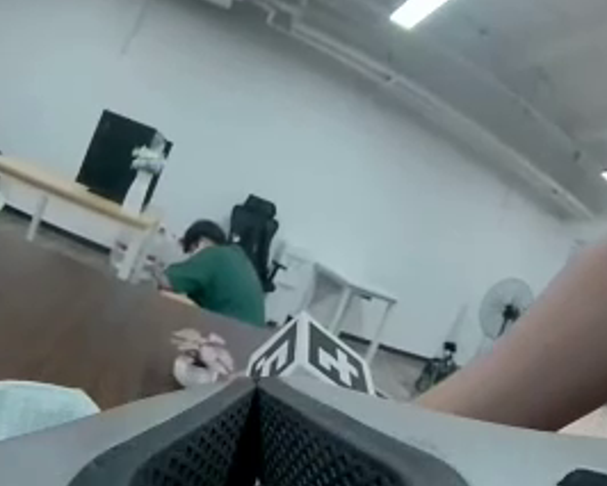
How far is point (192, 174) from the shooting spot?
10.878ft

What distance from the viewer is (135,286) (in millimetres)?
749

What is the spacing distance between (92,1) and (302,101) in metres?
2.564

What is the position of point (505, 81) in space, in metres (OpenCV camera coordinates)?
(2.614, -1.971, 3.887)

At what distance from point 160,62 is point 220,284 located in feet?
8.823

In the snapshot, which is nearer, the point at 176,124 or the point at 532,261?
the point at 176,124

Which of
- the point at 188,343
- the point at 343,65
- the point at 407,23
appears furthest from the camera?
the point at 343,65

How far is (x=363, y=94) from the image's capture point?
370.8 cm

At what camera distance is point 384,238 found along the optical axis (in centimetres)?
402.5

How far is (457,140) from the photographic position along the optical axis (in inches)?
162.98

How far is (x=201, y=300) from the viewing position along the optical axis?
1655 mm

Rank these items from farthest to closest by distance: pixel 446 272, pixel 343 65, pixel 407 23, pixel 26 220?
pixel 446 272
pixel 343 65
pixel 26 220
pixel 407 23

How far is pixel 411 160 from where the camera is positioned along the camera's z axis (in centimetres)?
398.7

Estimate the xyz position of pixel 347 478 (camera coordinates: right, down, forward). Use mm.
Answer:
(12, 57, 78)

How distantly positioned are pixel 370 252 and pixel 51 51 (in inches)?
164.38

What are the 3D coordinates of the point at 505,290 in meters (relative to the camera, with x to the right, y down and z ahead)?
(2.529, 0.624, 4.148)

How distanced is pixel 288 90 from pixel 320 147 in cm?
70.5

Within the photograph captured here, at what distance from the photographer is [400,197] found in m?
4.010

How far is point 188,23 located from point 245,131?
133.0 centimetres

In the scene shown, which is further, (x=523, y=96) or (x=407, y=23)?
(x=523, y=96)

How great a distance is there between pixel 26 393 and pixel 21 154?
3828 mm

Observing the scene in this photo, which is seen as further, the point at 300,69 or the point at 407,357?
the point at 407,357

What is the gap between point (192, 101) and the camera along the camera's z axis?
3208 millimetres
